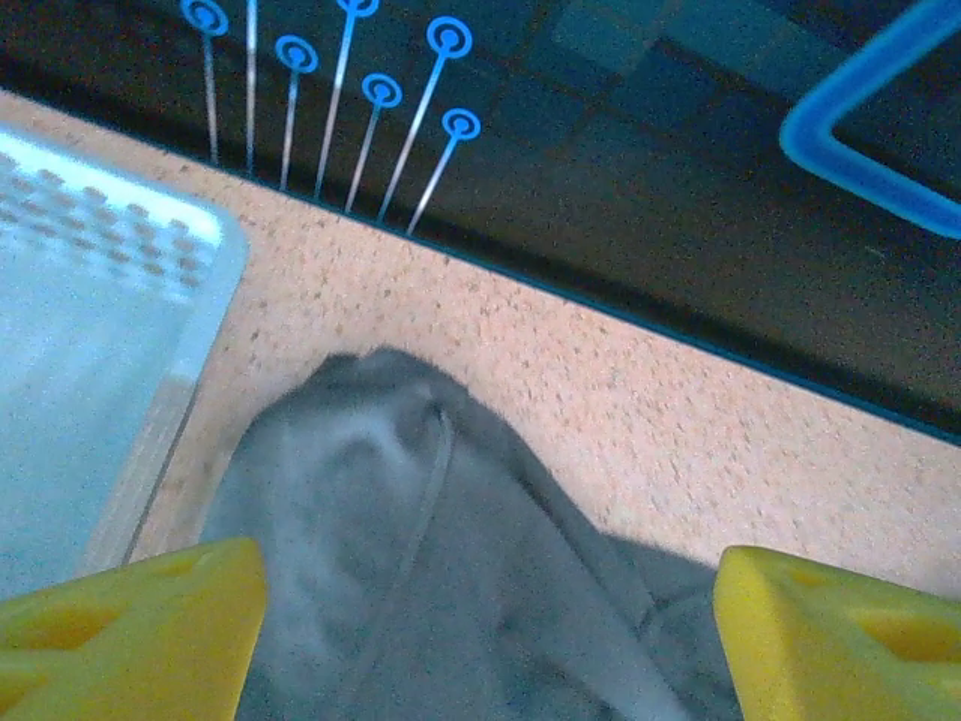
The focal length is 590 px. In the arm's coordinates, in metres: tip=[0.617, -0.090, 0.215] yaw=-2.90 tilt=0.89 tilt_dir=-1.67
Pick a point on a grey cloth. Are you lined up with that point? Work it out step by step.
Grey cloth: pixel (445, 586)
Where the gripper would land if lowered straight down: (333, 571)
Error right in the image ≈ 0.050 m
Error up in the image ≈ -0.006 m
Image right, in the arm's axes = (cos(yaw), sin(yaw)) = (cos(-2.90), sin(-2.90)) = (-0.971, -0.239)
Image up, in the arm's axes = (-sin(yaw), cos(yaw)) = (0.239, -0.971)
Move = error right × image right + error up × image up = 0.050 × (-0.971, -0.239) + (-0.006) × (0.239, -0.971) = (-0.050, -0.006) m
Goal = tip + move = (0.617, -0.090) + (-0.050, -0.006) = (0.567, -0.096) m
Length of the move = √((-0.050)² + (-0.006)²) = 0.050 m
Lined up (within 0.02 m)? 0.050 ≥ 0.02, so no
